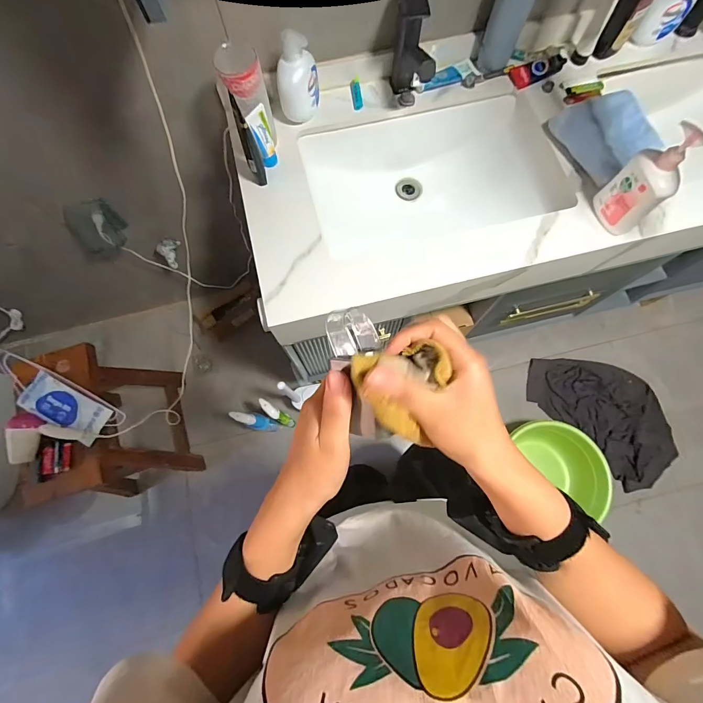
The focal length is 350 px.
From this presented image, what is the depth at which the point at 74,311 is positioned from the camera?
1.46 m

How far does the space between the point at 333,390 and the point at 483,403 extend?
0.335ft

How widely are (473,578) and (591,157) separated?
2.787 feet

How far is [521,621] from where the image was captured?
209mm

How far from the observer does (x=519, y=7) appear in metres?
0.75

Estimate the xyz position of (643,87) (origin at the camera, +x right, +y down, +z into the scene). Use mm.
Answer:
(993, -898, 1206)

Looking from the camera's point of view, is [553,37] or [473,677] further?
[553,37]

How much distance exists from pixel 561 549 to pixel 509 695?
0.11 metres

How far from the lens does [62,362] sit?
3.333 ft

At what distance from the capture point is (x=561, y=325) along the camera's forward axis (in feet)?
5.39

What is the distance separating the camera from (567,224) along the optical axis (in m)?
0.72

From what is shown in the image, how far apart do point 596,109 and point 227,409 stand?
1.50 meters

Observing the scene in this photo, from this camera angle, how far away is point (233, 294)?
144.9cm

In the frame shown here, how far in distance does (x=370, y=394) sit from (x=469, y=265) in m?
0.62

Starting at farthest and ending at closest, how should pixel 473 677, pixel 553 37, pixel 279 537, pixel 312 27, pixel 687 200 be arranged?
1. pixel 687 200
2. pixel 553 37
3. pixel 312 27
4. pixel 279 537
5. pixel 473 677

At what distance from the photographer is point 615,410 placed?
1.47 m

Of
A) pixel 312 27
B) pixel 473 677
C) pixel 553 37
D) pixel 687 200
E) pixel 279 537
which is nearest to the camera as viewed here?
pixel 473 677

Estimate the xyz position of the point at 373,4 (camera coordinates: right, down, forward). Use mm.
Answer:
(45, -724, 739)

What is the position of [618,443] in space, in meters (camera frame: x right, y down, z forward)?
(1.092, 0.378, 1.447)

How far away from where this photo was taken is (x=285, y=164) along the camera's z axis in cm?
78.7

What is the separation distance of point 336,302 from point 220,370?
960 mm

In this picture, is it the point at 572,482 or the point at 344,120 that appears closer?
the point at 344,120

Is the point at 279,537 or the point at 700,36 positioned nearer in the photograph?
the point at 279,537
